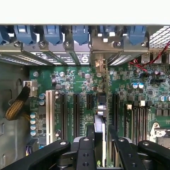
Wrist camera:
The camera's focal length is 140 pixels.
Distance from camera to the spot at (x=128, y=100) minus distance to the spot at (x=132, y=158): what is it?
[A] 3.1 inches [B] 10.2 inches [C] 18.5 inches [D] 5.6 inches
D
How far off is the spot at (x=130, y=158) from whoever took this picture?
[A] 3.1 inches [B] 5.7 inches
A
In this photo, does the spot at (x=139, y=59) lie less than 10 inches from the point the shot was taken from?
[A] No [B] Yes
B
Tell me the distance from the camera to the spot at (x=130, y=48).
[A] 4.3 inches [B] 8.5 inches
A
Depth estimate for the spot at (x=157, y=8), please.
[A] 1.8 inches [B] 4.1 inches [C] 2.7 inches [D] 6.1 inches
C
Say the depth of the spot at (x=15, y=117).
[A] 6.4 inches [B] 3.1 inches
A
